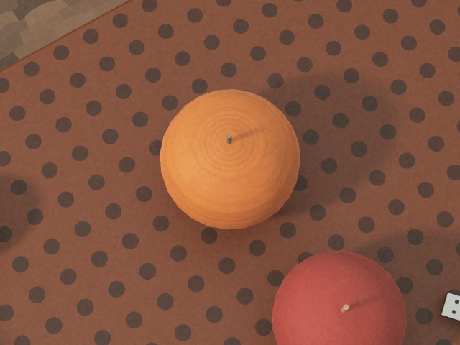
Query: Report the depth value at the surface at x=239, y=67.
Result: 592 millimetres.
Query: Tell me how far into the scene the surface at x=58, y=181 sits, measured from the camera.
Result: Its depth is about 578 millimetres.
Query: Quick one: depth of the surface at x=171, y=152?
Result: Close to 526 millimetres.
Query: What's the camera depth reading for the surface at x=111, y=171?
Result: Depth: 578 millimetres.
